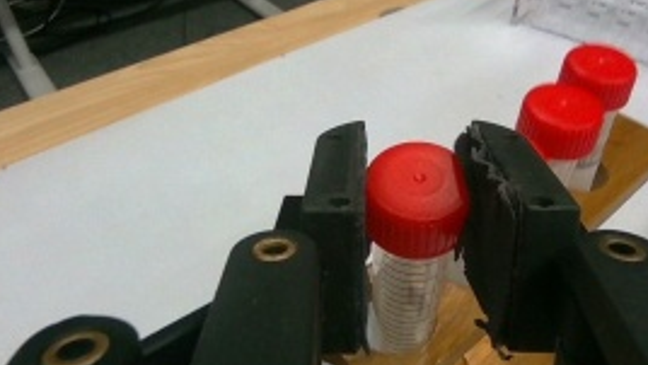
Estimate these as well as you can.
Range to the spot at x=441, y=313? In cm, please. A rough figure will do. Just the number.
14
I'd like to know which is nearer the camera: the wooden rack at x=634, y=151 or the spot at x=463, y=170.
spot at x=463, y=170
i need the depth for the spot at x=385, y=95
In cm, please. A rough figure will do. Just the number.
37
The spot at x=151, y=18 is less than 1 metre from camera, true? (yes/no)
No.
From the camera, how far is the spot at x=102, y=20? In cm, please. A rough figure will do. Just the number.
182
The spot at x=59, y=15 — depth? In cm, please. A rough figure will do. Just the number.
184
